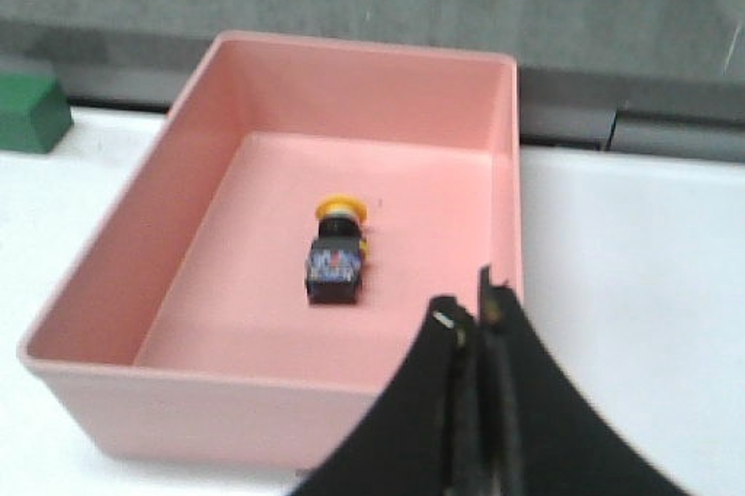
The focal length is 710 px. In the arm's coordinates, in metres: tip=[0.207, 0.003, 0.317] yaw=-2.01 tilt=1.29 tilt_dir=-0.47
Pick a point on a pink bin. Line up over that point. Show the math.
Pink bin: at (182, 344)
Going straight down, the gripper lands: below the picture
Offset right in the picture ≈ -0.167 m
Offset up in the picture ≈ 0.221 m
Picture right, in the arm's axes = (cos(yaw), sin(yaw)) = (cos(-2.01), sin(-2.01)) = (-0.425, -0.905)
Picture up, in the arm's axes = (-sin(yaw), cos(yaw)) = (0.905, -0.425)
Move = offset right * picture right + offset up * picture up = -0.167 * (-0.425, -0.905) + 0.221 * (0.905, -0.425) = (0.271, 0.057) m
Target = tip + move = (0.207, 0.003) + (0.271, 0.057) = (0.478, 0.060) m
Distance to move = sqrt(0.271^2 + 0.057^2) = 0.277 m
Already lined up (within 0.02 m)? 0.277 >= 0.02, so no
